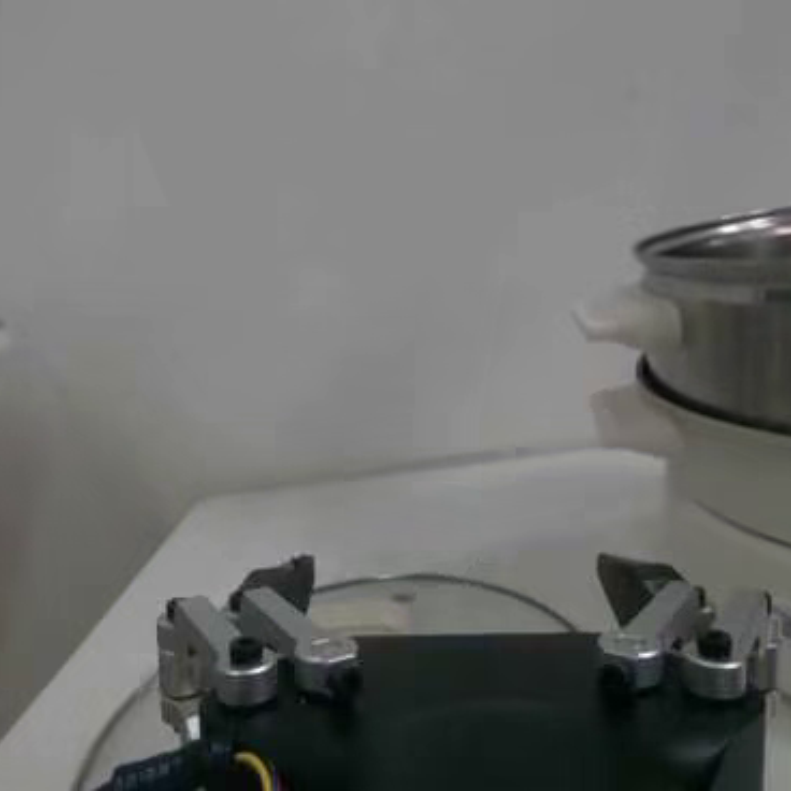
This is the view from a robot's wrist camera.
The true width of the handle @ column 626, row 317 is 52mm.
Looking through the camera, the handle @ column 626, row 317 is about 352mm away.
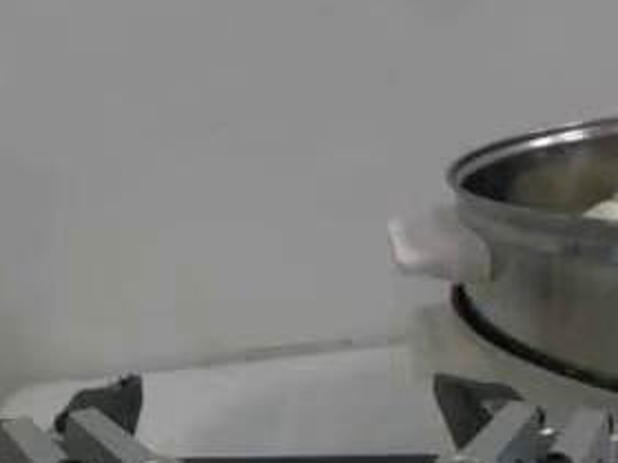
Looking through the camera, the handle @ column 439, row 251 is about 363mm away.
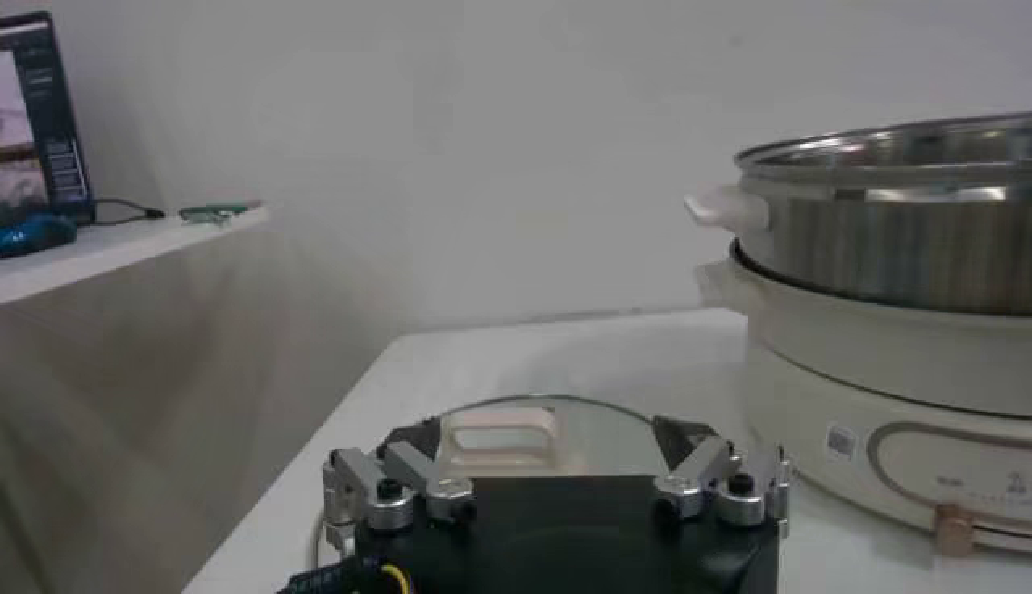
Looking through the camera, the handle @ column 732, row 209 is about 351mm away.
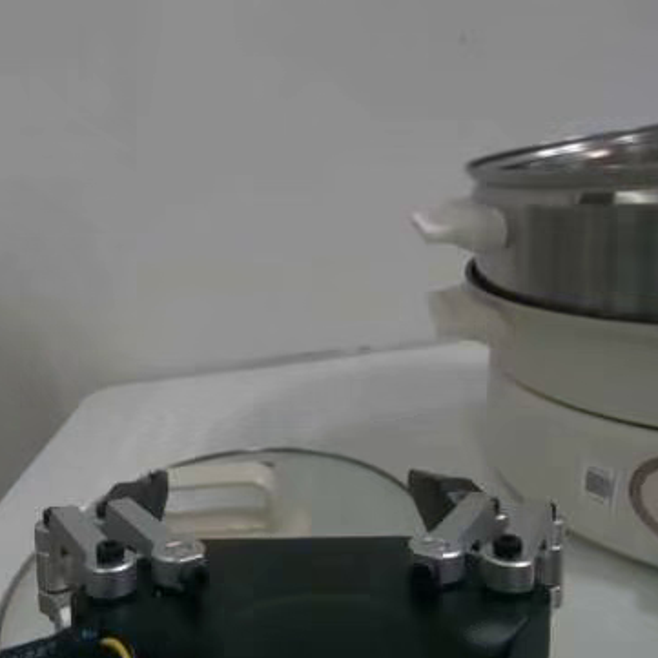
Looking through the camera, the handle @ column 465, row 225 is about 346mm away.
